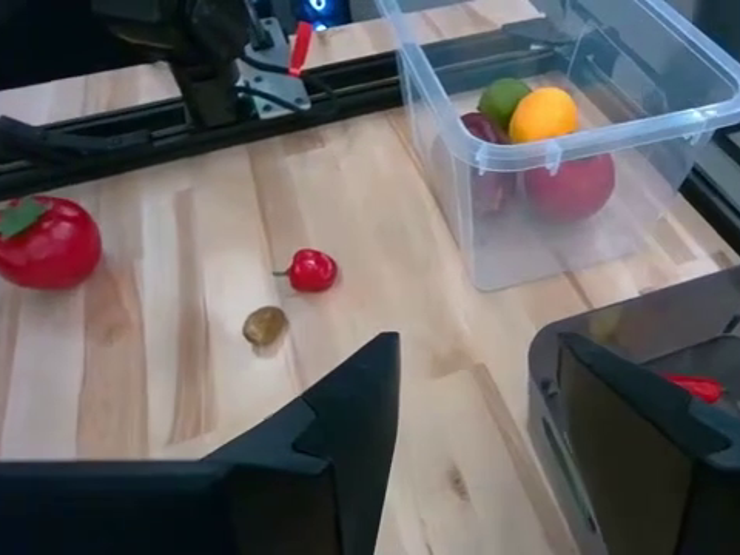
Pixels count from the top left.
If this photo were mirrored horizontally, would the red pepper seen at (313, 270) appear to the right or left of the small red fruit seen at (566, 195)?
right
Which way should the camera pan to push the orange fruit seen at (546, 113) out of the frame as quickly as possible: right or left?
left
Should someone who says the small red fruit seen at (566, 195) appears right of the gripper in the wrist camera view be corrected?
no
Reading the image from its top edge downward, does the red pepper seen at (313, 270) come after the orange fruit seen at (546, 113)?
yes
